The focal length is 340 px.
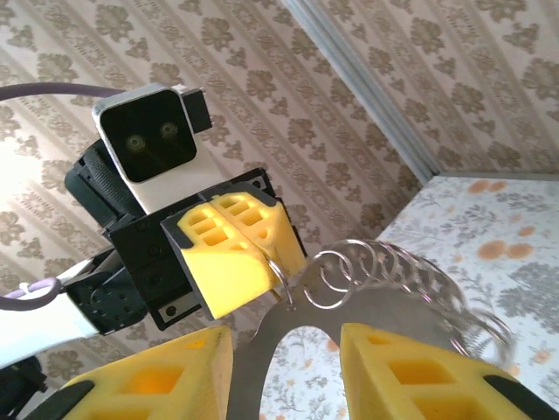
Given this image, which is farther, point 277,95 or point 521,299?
point 277,95

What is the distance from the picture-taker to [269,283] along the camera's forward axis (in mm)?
131

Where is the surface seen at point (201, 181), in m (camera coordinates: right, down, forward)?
(-0.047, -0.016, 0.200)

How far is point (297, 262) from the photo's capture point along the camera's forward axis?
149mm

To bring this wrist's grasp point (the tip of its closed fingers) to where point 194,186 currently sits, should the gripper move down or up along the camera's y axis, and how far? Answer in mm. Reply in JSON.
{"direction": "up", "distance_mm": 49}

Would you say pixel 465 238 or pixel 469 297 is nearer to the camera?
pixel 469 297

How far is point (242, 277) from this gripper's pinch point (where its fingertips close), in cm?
4.5

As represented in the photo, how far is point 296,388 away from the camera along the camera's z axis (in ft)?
1.991

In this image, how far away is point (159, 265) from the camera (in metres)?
0.187

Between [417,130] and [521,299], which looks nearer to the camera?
[521,299]

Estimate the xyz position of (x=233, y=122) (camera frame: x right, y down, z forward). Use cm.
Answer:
(-10.4, -18.9, 73.6)

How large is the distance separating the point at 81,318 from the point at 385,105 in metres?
0.735

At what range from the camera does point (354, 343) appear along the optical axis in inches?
3.05

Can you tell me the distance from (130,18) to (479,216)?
0.755 meters

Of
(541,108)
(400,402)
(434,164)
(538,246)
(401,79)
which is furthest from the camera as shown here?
(434,164)

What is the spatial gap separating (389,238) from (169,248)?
25.10 inches

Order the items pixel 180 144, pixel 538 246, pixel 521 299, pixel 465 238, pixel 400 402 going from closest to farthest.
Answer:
pixel 400 402
pixel 180 144
pixel 521 299
pixel 538 246
pixel 465 238

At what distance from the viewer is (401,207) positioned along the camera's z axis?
874 mm

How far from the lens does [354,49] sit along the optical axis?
74.2cm

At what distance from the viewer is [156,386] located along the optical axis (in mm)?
73

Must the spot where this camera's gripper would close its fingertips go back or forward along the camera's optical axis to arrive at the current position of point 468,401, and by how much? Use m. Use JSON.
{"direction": "back", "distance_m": 0.036}

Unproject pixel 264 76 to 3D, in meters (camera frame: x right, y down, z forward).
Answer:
(-0.039, -0.289, 0.741)

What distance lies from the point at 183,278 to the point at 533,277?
1.532 feet

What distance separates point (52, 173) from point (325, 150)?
56.9cm

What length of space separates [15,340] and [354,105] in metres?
0.741

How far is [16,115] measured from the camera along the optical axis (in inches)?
24.73

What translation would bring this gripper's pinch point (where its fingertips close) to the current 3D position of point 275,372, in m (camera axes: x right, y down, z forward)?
(-0.014, 0.291, 0.590)
